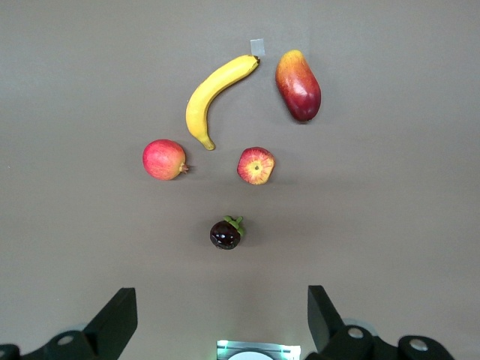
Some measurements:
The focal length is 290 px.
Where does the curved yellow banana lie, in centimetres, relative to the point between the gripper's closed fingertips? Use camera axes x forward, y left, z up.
(35.1, 6.1, 21.4)
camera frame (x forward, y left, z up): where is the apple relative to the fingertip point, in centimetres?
(35.0, -3.5, 9.2)
